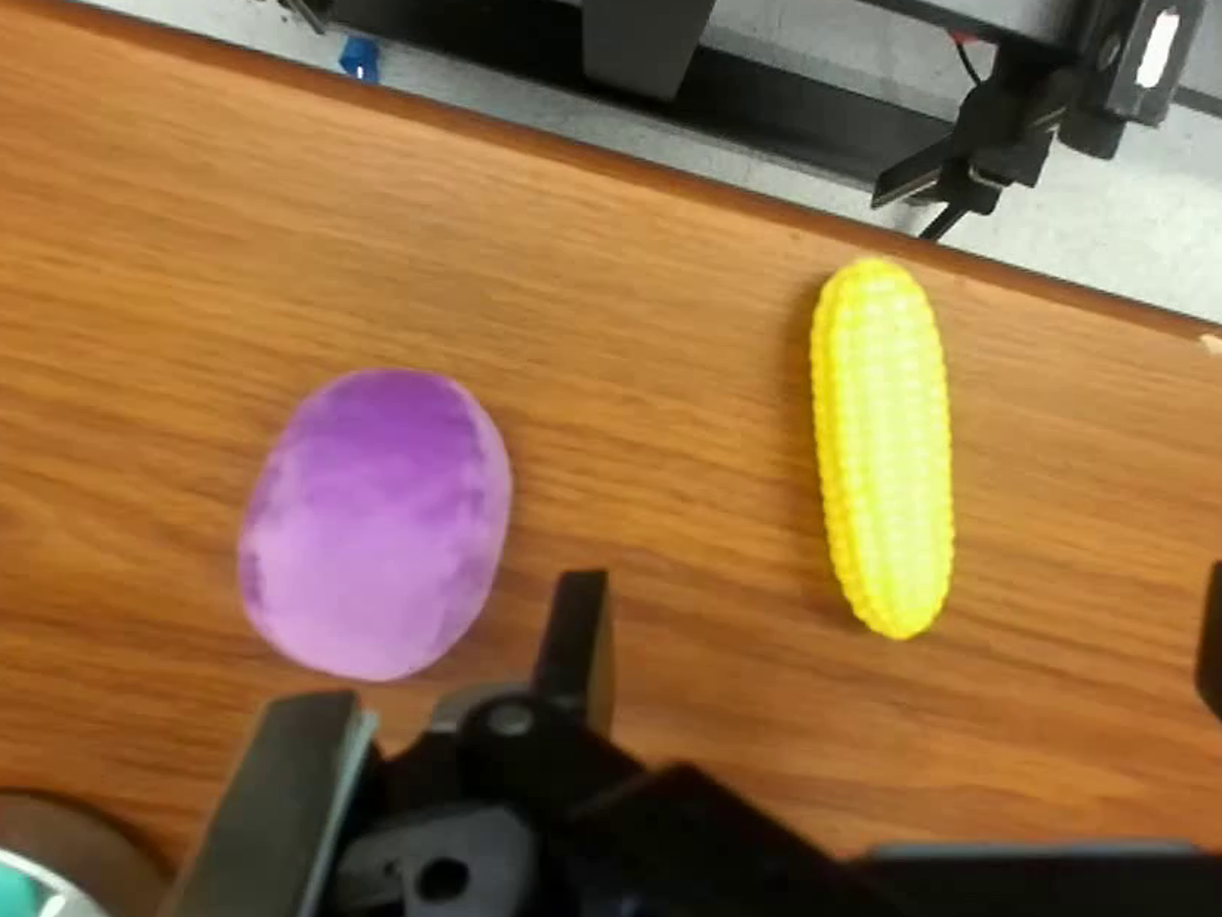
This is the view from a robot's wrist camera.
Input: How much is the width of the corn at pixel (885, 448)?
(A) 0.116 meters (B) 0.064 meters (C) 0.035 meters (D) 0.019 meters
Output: C
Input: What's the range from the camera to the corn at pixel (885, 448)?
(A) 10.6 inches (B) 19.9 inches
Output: A
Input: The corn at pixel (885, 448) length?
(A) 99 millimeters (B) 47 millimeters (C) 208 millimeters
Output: A
